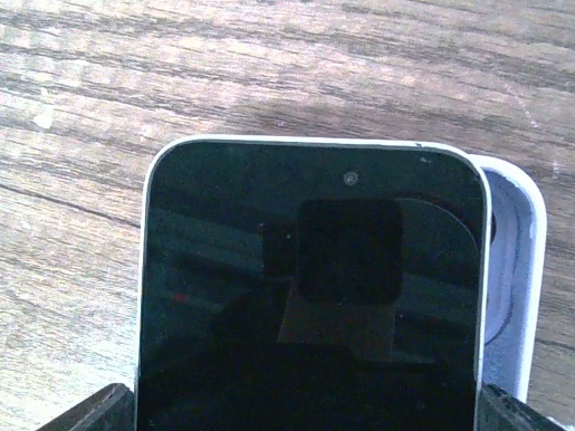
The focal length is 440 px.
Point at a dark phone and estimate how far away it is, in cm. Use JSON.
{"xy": [300, 256], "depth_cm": 9.0}
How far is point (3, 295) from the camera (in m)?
0.128
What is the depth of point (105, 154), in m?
0.120
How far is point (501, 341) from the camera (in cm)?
10.3
